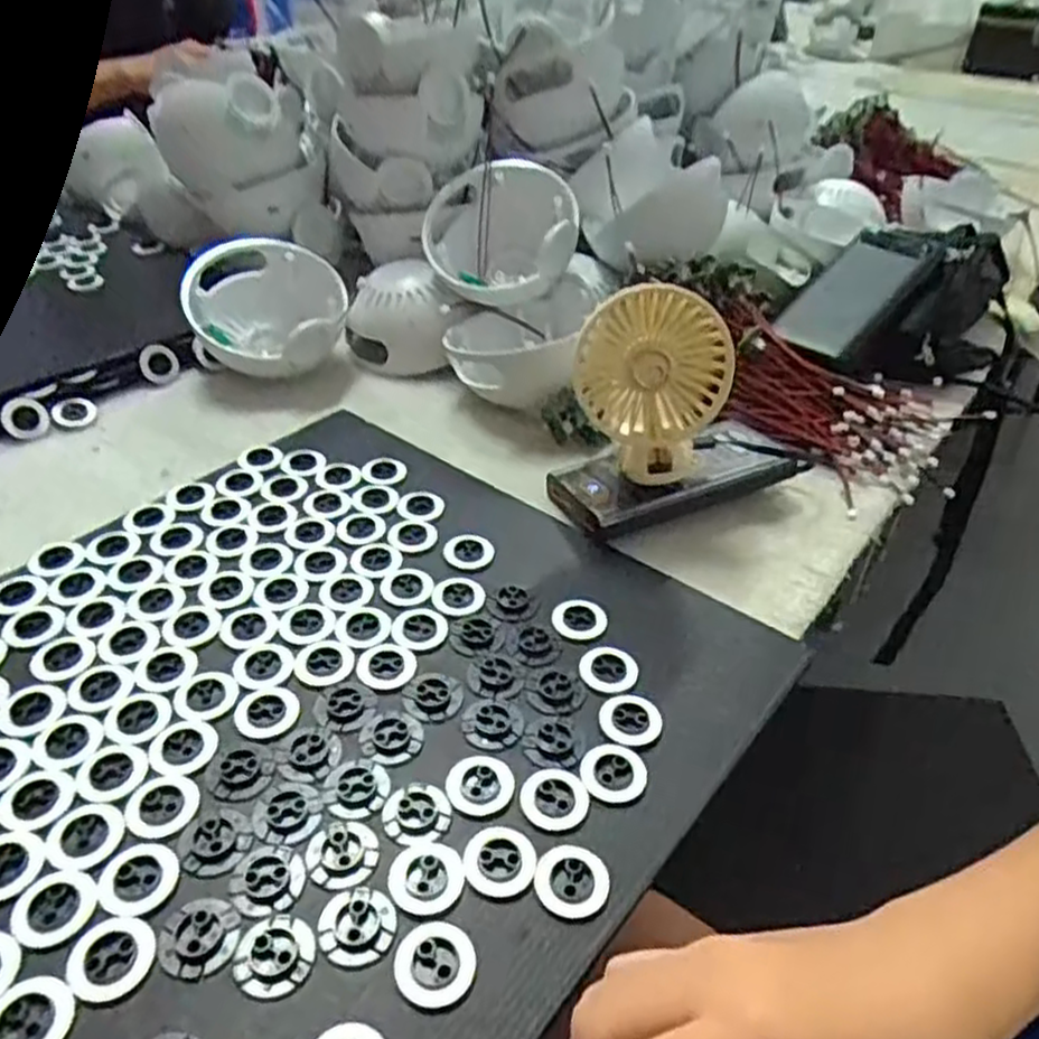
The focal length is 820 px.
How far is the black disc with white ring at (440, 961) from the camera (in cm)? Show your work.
Edges: (433, 921), (433, 1012)
Actual size ≈ 3.2 cm
Size in pixels = 1012 - 921 = 91 px
Distance from the camera = focal length × actual size / size in pixels = 820 × 3.2 / 91 = 28.8 cm
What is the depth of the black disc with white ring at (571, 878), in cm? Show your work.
Edges: (533, 883), (610, 883)
Actual size ≈ 3.0 cm
Size in pixels = 610 - 533 = 77 px
Distance from the camera = focal length × actual size / size in pixels = 820 × 3.0 / 77 = 31.9 cm
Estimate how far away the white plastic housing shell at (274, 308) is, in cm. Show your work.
Edges: (180, 306), (348, 306)
Actual size ≈ 13.0 cm
Size in pixels = 348 - 180 = 168 px
Distance from the camera = focal length × actual size / size in pixels = 820 × 13.0 / 168 = 63.5 cm
